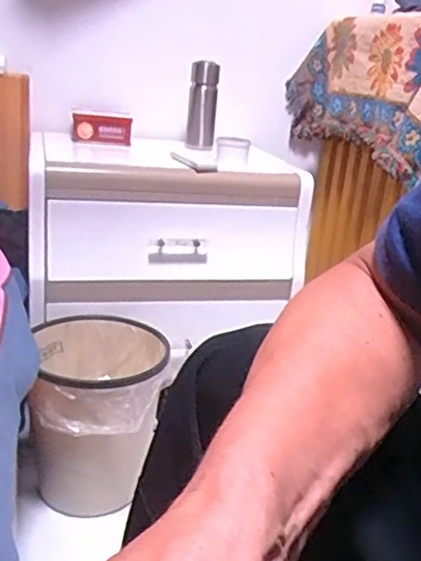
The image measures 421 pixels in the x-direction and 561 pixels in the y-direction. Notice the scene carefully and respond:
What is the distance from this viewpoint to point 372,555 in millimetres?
433

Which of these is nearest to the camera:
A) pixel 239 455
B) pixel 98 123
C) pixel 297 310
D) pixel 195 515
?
pixel 195 515

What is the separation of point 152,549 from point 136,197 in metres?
0.891

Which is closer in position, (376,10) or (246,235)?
(246,235)

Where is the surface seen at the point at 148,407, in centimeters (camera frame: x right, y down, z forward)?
(-9.0, 18.6, 89.9)

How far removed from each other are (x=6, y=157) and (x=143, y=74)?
36.1cm

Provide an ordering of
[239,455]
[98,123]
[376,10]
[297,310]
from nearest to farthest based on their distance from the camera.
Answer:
[239,455], [297,310], [98,123], [376,10]

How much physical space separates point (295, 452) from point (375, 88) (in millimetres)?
1102

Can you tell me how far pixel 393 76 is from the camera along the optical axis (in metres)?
1.159

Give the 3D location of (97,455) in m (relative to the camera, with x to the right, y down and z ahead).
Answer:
(-0.175, 0.271, 0.951)

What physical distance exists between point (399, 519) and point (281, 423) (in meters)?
0.226

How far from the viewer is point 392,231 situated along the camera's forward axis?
0.355 metres

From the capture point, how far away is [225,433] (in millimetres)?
267

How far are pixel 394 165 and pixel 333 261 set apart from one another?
17.13 inches

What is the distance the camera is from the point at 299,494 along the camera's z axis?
261 millimetres

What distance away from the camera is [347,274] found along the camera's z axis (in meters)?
0.386

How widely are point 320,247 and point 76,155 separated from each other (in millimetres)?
613

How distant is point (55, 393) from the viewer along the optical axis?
87.9 centimetres

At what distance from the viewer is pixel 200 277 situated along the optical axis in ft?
3.681

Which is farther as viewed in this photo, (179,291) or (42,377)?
(179,291)

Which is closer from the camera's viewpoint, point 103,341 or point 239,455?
point 239,455

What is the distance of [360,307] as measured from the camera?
0.357 meters

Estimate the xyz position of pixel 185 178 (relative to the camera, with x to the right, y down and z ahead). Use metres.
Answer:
(-0.043, -0.179, 1.075)
